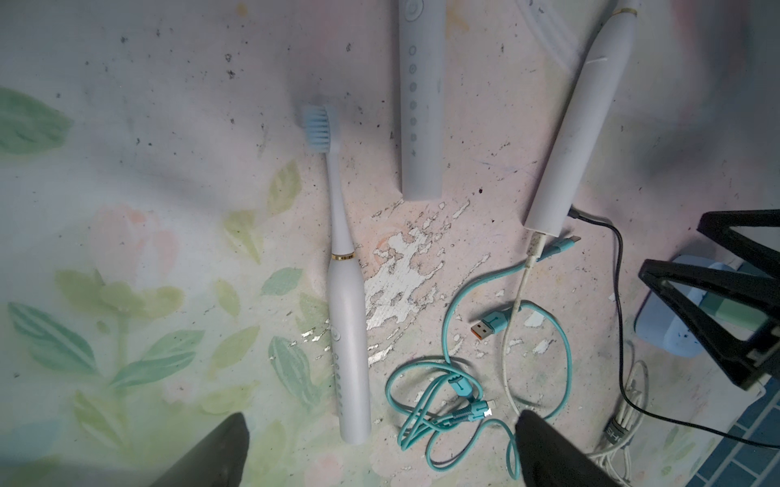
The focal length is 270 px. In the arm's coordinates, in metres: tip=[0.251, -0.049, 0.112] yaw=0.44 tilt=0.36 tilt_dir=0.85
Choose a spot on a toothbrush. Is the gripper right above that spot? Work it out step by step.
Toothbrush: pixel (321, 117)
Spot straight below the gripper: (338, 306)
Gap right in the image ≈ -0.002 m
Gap up in the image ≈ 0.098 m
Image right, in the arm's axes = (cos(yaw), sin(yaw)) = (cos(0.44), sin(0.44)) = (0.905, 0.426)
Image up, in the arm's axes = (-sin(yaw), cos(yaw)) = (-0.426, 0.905)
Move = gap right × image right + gap up × image up = -0.002 × (0.905, 0.426) + 0.098 × (-0.426, 0.905) = (-0.044, 0.088) m
Target = tip + move = (0.251, -0.049) + (-0.044, 0.088) = (0.207, 0.039) m
Length of the move = √((-0.044)² + 0.088²) = 0.098 m
Lined up (within 0.02 m)? 0.098 ≥ 0.02, so no
